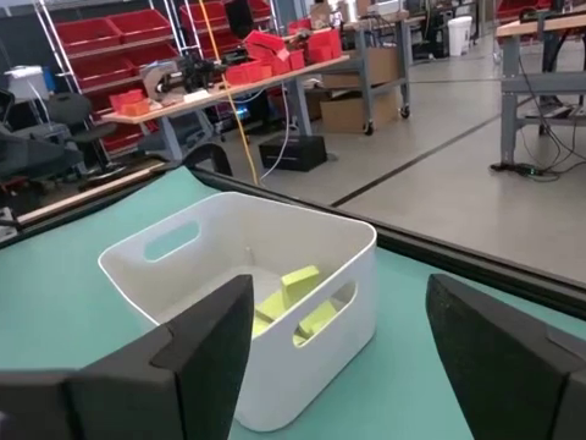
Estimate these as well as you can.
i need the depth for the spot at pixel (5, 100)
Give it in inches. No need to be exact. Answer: Around 19in.
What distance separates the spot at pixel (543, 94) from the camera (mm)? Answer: Around 2267mm.
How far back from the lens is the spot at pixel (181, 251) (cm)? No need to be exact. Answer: 36cm, roughly.
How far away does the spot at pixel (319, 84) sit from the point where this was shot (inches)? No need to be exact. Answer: Roughly 152in.
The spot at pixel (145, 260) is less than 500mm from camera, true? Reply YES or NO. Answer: YES.
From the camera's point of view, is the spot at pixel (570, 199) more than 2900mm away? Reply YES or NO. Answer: NO.
